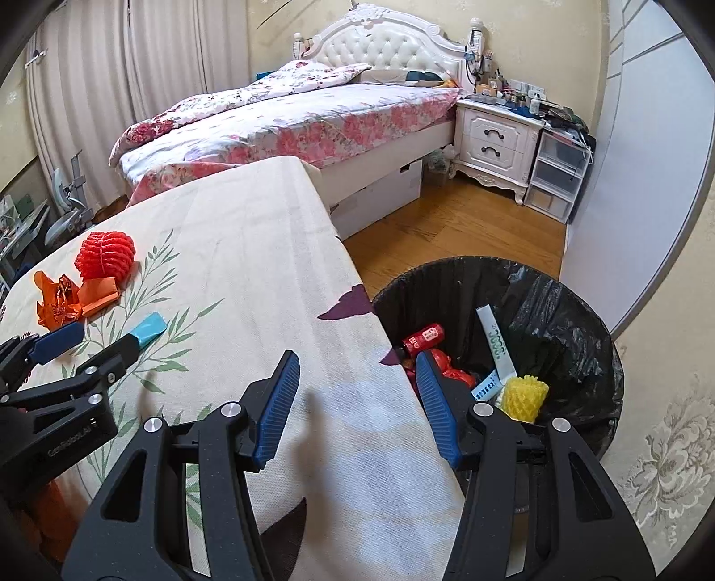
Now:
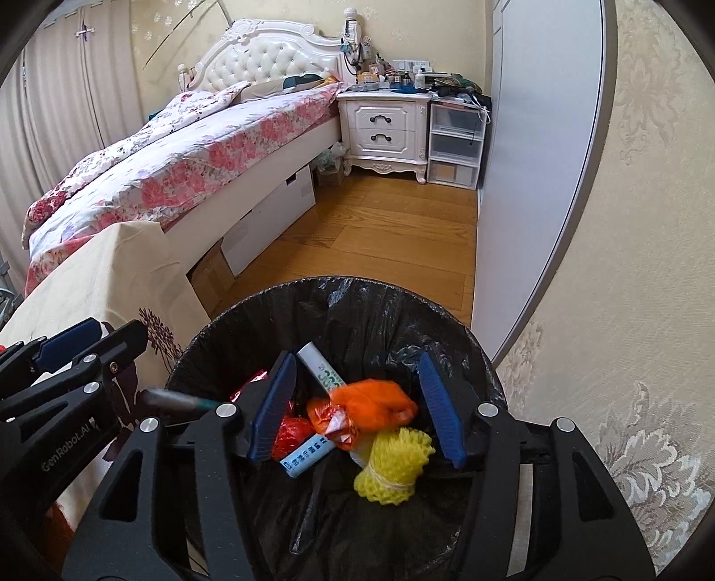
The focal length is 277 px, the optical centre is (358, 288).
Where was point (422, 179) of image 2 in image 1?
[520, 201]
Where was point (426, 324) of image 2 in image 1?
[573, 313]
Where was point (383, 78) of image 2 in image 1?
[501, 95]
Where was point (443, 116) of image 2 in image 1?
[550, 146]
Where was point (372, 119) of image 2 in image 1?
[486, 132]
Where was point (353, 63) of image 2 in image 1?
[474, 72]
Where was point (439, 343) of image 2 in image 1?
[580, 329]
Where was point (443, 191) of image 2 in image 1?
[536, 217]
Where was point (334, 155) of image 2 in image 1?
[445, 156]
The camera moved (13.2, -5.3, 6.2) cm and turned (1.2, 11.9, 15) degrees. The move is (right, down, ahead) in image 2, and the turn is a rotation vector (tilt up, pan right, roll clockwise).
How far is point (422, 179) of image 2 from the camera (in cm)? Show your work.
In image 1: (520, 201)
Lens distortion: too large to triangulate
Depth ≈ 156.4 cm
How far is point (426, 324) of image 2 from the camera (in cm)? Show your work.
In image 1: (573, 313)
Lens distortion: too large to triangulate
Depth ≈ 22.3 cm
